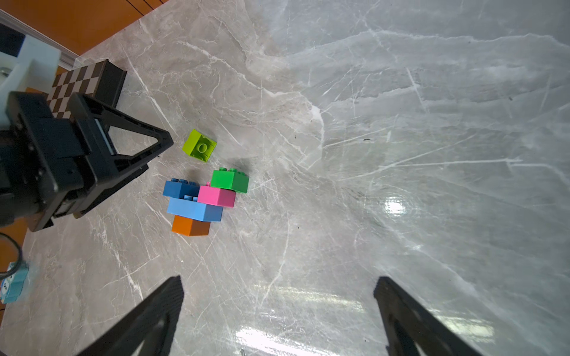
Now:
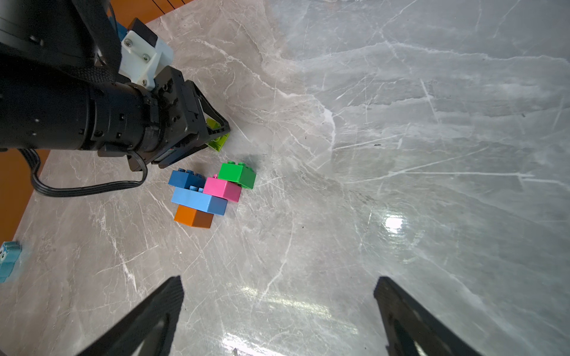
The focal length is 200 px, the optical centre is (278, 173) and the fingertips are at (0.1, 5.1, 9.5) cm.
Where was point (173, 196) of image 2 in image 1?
[169, 207]
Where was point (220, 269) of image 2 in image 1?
[221, 274]
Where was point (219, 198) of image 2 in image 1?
[214, 206]
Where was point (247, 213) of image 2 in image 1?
[243, 217]
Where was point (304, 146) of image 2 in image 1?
[294, 146]
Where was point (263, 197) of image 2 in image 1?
[258, 200]
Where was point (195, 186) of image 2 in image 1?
[189, 195]
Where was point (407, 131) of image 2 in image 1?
[395, 123]
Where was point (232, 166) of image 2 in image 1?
[223, 173]
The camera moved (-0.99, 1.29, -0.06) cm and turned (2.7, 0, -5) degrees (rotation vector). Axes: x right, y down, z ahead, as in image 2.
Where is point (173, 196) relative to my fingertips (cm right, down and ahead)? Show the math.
Match in image 1: (169, 207)
Lens distortion: small, but non-square pixels can throw off triangulation
Estimated depth ~ 25.8 cm
Right of the camera ~ -13.6 cm
Down from the camera ~ 2.8 cm
Offset = (right, down, depth) - fingertips = (-13.6, 2.8, 25.8) - (0.1, 5.1, 9.5) = (-13.7, -2.3, 16.3) cm
Would the fingertips close on that exact spot? no
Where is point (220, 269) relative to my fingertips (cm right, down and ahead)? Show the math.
Match in image 1: (221, 274)
Lens distortion: small, but non-square pixels can throw off triangulation
Estimated depth ~ 23.9 cm
Right of the camera ~ -7.0 cm
Down from the camera ~ 10.7 cm
Offset = (right, down, depth) - fingertips = (-7.0, 10.7, 23.9) - (0.1, 5.1, 9.5) = (-7.1, 5.6, 14.4) cm
Would the fingertips close on that exact spot? no
